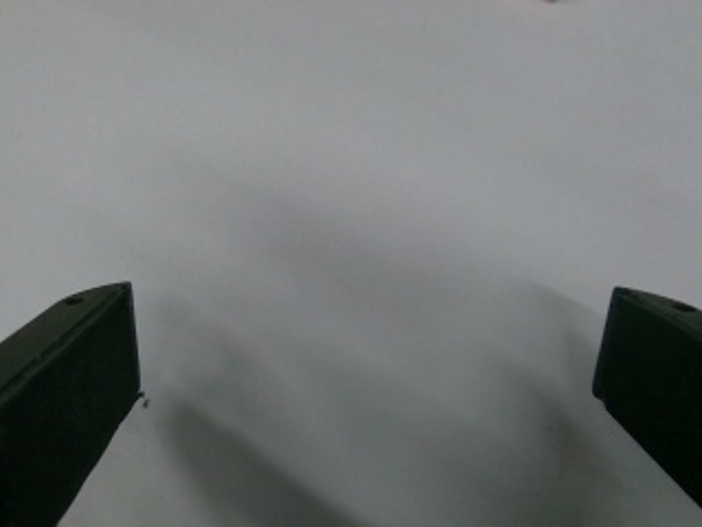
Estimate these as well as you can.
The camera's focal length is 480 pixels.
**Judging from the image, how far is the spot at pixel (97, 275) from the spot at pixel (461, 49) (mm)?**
around 142 millimetres

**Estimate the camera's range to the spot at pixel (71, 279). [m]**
around 0.136 metres

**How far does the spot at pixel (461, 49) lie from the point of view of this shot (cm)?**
around 16.9 centimetres

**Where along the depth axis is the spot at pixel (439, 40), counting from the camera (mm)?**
around 171 millimetres

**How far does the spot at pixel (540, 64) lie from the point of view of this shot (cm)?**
around 16.6 centimetres

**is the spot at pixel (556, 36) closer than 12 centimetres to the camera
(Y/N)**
N

